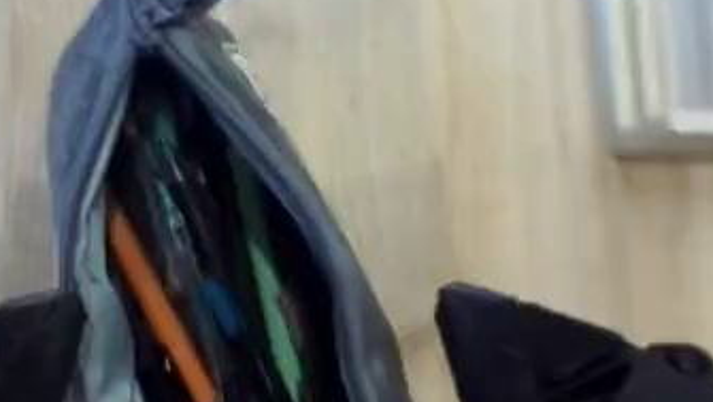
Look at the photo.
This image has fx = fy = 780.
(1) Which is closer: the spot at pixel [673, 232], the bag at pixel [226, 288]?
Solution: The bag at pixel [226, 288].
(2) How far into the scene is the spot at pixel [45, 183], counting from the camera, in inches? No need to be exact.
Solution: The spot at pixel [45, 183] sits about 12 in away.
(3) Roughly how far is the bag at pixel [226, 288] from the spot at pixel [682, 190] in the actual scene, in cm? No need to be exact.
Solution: About 24 cm, straight-line.
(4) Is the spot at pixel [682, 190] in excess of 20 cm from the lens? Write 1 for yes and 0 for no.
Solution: 1
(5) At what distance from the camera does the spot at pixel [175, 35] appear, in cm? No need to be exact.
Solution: I'd estimate 24 cm.
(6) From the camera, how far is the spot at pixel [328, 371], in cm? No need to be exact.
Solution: The depth is 28 cm.
